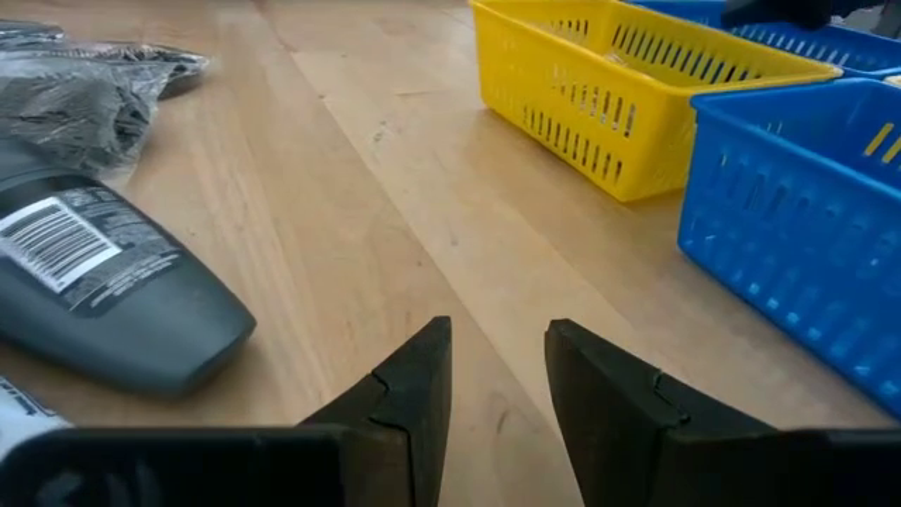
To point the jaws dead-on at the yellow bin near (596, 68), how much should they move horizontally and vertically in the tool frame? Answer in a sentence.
The in-plane displacement from the gripper axis to the yellow bin near (596, 68) amounts to 4.7 centimeters right and 6.2 centimeters up.
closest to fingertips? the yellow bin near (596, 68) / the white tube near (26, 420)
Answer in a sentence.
Between the yellow bin near (596, 68) and the white tube near (26, 420), the closer to the fingers is the white tube.
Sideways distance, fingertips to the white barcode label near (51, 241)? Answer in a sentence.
The TCP must translate sideways to align with the white barcode label near (51, 241), by 10.7 centimeters left.
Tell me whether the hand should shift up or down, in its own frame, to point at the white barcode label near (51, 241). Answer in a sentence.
In gripper coordinates, the vertical direction toward the white barcode label near (51, 241) is up.
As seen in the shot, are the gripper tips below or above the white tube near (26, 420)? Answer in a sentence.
The gripper tips appear above the white tube near (26, 420) in the shot.
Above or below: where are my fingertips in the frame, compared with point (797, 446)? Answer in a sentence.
The fingertips appear above point (797, 446) in the frame.
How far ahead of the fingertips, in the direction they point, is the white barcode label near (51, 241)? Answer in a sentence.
In the pointing direction, the distance still to close between the jaws and the white barcode label near (51, 241) is 0.7 centimeters.
